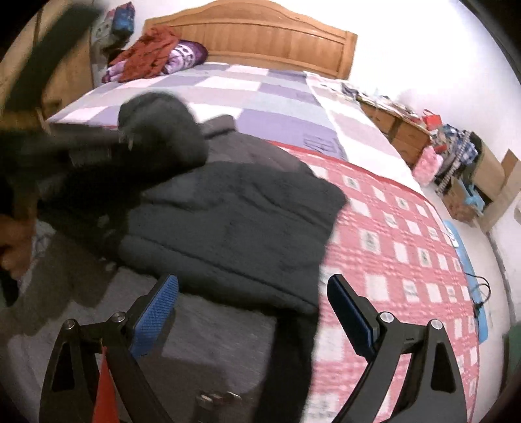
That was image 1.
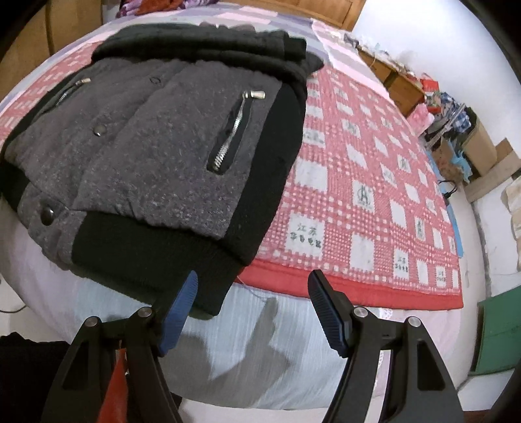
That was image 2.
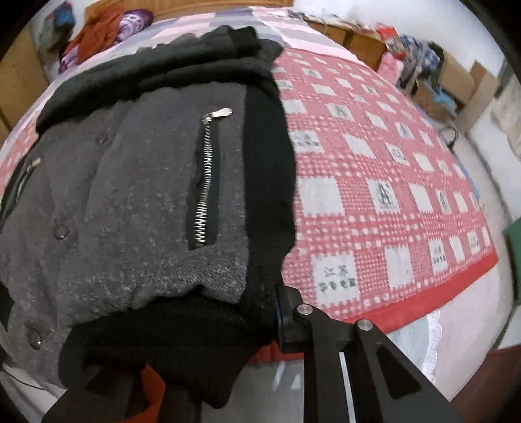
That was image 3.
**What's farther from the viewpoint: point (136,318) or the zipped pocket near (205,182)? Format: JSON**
{"value": "zipped pocket near (205,182)"}

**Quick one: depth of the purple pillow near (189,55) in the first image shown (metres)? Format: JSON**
{"value_m": 1.092}

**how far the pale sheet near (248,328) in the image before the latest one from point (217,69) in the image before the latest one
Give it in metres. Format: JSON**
{"value_m": 0.333}

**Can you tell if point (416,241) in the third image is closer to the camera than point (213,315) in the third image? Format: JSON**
{"value": false}

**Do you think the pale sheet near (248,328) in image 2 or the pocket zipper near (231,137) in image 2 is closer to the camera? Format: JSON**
{"value": "pale sheet"}

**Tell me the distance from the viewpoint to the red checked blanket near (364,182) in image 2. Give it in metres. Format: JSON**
{"value_m": 0.247}

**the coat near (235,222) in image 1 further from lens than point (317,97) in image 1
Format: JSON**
{"value": false}

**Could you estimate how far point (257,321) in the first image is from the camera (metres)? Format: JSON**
{"value_m": 0.156}

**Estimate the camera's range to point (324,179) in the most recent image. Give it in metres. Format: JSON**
{"value_m": 0.186}

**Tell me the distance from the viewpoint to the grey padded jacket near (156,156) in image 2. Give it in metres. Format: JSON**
{"value_m": 0.143}

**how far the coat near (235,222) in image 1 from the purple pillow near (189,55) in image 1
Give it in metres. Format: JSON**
{"value_m": 1.618}

